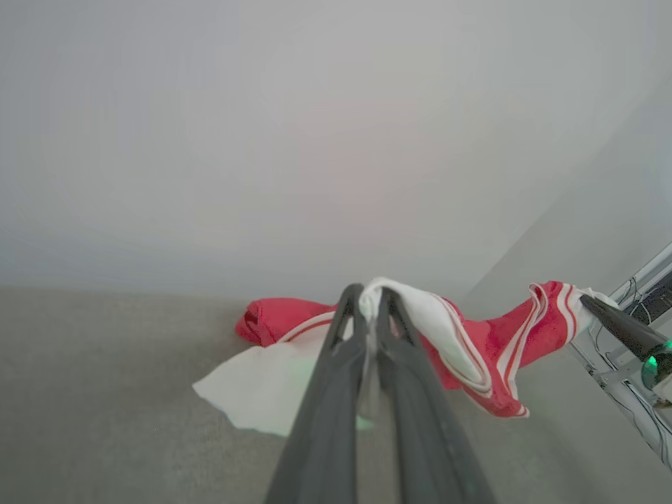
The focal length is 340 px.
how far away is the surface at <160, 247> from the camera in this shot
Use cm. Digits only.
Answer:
40.4
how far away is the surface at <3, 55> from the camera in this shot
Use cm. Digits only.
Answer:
25.6
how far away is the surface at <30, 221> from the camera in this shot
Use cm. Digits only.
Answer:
34.6
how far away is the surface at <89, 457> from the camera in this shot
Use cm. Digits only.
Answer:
22.9
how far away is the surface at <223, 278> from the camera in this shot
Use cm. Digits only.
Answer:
45.8
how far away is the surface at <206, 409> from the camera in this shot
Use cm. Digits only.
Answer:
28.0
